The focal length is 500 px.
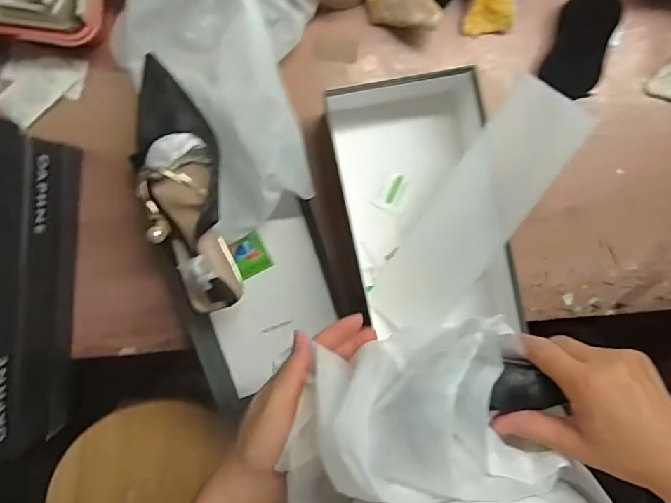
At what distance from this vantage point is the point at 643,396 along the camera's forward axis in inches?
12.45

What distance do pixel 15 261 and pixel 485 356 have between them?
0.41 meters

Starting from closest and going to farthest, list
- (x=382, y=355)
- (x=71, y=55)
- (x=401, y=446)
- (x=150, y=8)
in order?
(x=401, y=446)
(x=382, y=355)
(x=150, y=8)
(x=71, y=55)

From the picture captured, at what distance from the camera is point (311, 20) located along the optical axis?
21.58 inches

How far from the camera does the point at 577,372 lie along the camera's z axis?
32.6 cm

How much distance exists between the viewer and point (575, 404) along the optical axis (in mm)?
327

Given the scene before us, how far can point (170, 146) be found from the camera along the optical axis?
0.48 meters

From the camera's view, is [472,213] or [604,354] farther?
[472,213]

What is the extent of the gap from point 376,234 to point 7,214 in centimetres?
34.7

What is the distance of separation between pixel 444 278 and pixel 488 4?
0.31 m

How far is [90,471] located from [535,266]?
0.62 metres

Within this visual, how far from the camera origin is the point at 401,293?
1.818 ft

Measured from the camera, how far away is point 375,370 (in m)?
0.35

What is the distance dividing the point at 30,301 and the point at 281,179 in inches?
10.10

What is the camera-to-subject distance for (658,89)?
22.07 inches

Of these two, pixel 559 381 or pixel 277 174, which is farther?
pixel 277 174

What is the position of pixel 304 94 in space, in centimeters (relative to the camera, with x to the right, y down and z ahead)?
(-3.1, -17.2, 54.5)

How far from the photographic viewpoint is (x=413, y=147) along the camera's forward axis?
55.8 cm

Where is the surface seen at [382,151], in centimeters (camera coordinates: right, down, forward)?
(5.5, -11.4, 55.6)

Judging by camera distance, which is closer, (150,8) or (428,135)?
(150,8)

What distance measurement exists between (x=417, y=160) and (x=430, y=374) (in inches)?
11.33

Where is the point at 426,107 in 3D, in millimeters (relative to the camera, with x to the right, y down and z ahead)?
(103, -161, 542)

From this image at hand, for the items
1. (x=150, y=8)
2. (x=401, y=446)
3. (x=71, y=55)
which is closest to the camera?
(x=401, y=446)
